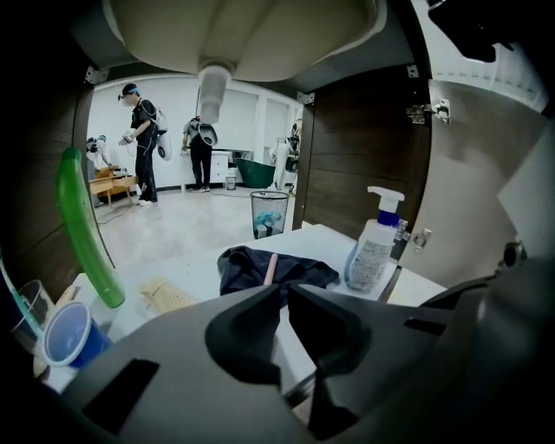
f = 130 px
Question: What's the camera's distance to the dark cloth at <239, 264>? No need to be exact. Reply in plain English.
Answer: The dark cloth at <239, 264> is at a depth of 198 mm.

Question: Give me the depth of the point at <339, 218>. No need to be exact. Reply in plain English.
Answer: The camera sees the point at <339, 218> at a depth of 414 mm.

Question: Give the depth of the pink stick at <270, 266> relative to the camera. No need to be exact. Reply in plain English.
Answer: The pink stick at <270, 266> is at a depth of 206 mm.

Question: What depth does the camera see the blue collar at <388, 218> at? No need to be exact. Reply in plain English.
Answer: The blue collar at <388, 218> has a depth from the camera of 149 mm.

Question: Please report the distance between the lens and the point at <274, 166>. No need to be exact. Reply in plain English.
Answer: The distance from the camera to the point at <274, 166> is 2970 mm.

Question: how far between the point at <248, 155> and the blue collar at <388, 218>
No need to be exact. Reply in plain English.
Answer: The Euclidean distance from the point at <248, 155> to the blue collar at <388, 218> measures 3829 mm.

